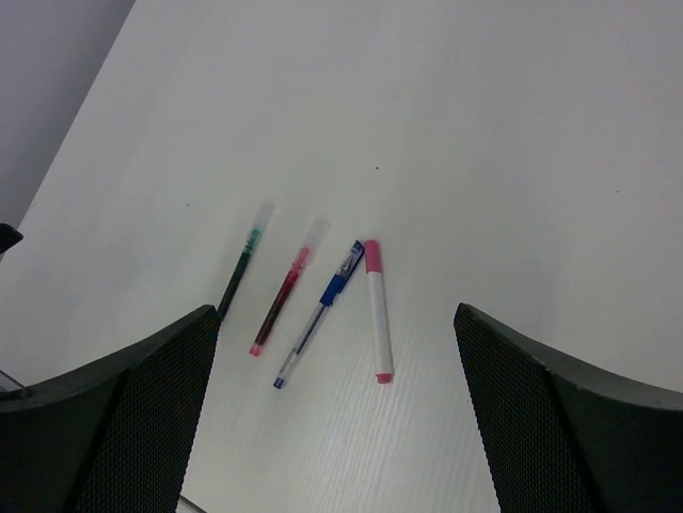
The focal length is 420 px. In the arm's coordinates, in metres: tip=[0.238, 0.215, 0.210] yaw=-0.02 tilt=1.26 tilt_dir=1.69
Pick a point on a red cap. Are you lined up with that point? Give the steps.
Red cap: pixel (374, 261)
Going straight down, the gripper lands at: (438, 370)
Gap right in the picture ≈ -0.047 m
Gap up in the picture ≈ 0.095 m
Picture right, in the arm's axes = (cos(yaw), sin(yaw)) = (cos(-0.02), sin(-0.02)) = (1.000, -0.020)
Picture up, in the arm's axes = (-sin(yaw), cos(yaw)) = (0.020, 1.000)
Move = gap right · picture right + gap up · picture up = -0.047 · (1.000, -0.020) + 0.095 · (0.020, 1.000) = (-0.045, 0.096) m
New position = tip + move = (0.238, 0.215) + (-0.045, 0.096) = (0.193, 0.311) m
Distance to move = √((-0.045)² + 0.096²) = 0.106 m
Lined up (within 0.02 m)? 0.106 ≥ 0.02, so no
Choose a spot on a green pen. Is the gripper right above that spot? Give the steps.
Green pen: pixel (264, 213)
Going straight down, the gripper lands at: (438, 370)
Gap right in the picture ≈ -0.167 m
Gap up in the picture ≈ 0.169 m
Picture right, in the arm's axes = (cos(yaw), sin(yaw)) = (cos(-0.02), sin(-0.02)) = (1.000, -0.020)
Picture up, in the arm's axes = (-sin(yaw), cos(yaw)) = (0.020, 1.000)
Move = gap right · picture right + gap up · picture up = -0.167 · (1.000, -0.020) + 0.169 · (0.020, 1.000) = (-0.164, 0.172) m
New position = tip + move = (0.238, 0.215) + (-0.164, 0.172) = (0.074, 0.387) m
Distance to move = √((-0.164)² + 0.172²) = 0.238 m
Lined up (within 0.02 m)? 0.238 ≥ 0.02, so no
